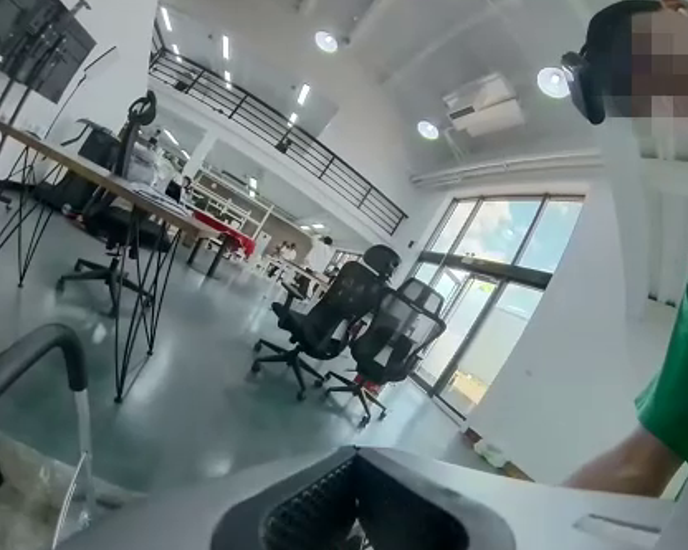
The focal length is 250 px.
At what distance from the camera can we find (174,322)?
1.593m

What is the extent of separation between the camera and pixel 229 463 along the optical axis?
75.8cm

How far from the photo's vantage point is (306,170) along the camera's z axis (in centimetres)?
599.3

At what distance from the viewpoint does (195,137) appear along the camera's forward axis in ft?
18.015

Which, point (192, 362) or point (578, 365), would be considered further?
point (578, 365)

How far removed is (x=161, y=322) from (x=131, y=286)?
0.331m

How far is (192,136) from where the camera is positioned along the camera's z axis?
17.889 ft

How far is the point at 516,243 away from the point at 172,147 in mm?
7938

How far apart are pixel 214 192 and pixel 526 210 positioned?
23.014ft

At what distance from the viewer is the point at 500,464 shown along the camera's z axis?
208.0 cm

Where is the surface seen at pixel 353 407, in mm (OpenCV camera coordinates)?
(70, 1103, 1903)

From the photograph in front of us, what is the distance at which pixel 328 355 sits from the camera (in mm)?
1706

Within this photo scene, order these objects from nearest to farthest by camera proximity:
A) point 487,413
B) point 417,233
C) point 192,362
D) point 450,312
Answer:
1. point 192,362
2. point 487,413
3. point 450,312
4. point 417,233

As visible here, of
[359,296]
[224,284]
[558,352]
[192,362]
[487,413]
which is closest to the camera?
[192,362]

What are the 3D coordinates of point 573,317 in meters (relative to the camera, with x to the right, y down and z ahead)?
(2.900, 0.408, 2.463)

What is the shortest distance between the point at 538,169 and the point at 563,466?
4.984 metres

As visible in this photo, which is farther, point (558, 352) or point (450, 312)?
point (450, 312)

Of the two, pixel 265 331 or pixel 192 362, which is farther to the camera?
pixel 265 331

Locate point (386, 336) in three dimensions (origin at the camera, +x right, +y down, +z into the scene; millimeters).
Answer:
(310, 444, 1780)

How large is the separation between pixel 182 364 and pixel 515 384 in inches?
140.81

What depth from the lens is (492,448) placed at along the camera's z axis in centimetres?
228.4

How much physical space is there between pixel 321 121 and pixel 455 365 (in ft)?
22.463

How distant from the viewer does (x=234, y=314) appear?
249.9 centimetres
